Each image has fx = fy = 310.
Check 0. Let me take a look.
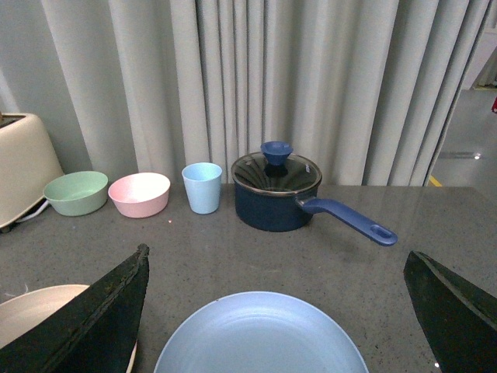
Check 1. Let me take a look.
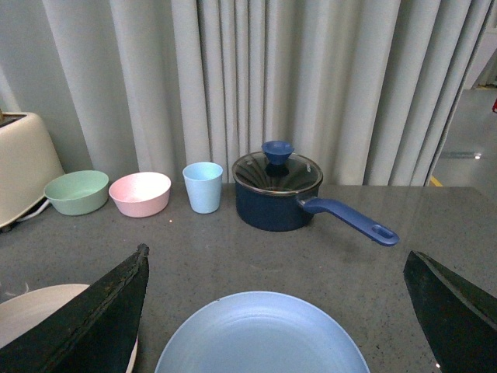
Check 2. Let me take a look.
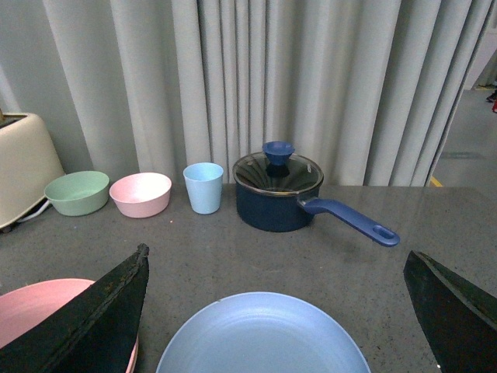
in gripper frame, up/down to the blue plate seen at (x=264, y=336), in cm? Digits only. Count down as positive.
27
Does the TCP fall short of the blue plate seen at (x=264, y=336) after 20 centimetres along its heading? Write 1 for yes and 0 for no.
0
